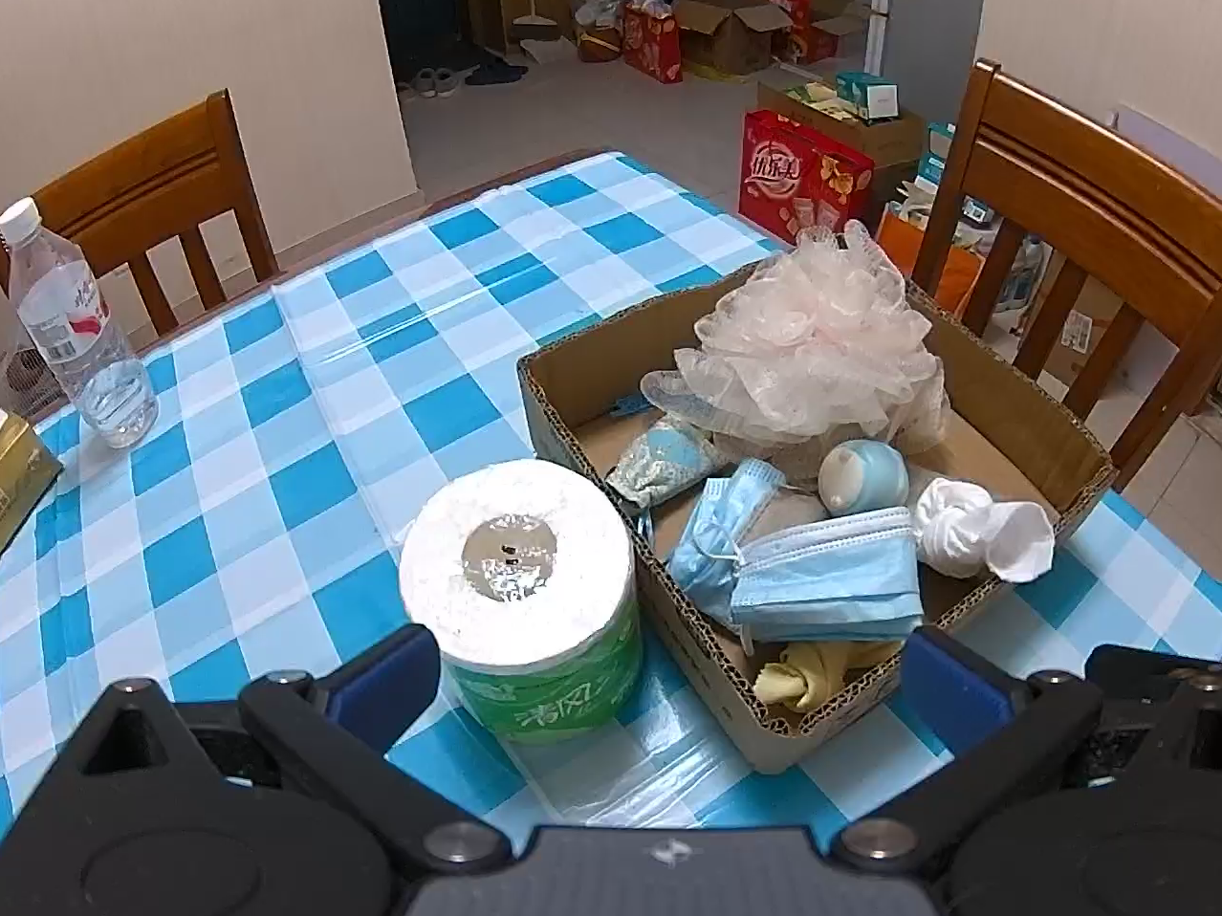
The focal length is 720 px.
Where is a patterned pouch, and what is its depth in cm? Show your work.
Pixel: (663, 463)
Edges: (640, 435), (685, 491)
Span in the image = sqrt((685 - 640)^2 + (491 - 435)^2) = 72 px
Actual span: about 4.0 cm
Depth = focal length * actual span / span in the image = 720 * 4.0 / 72 = 40.0 cm
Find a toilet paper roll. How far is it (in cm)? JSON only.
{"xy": [518, 577], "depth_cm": 27.4}
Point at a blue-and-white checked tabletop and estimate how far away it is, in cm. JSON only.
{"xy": [294, 412], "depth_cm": 47.2}
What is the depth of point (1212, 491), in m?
1.32
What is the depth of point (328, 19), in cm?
151.2
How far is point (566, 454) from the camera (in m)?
0.35
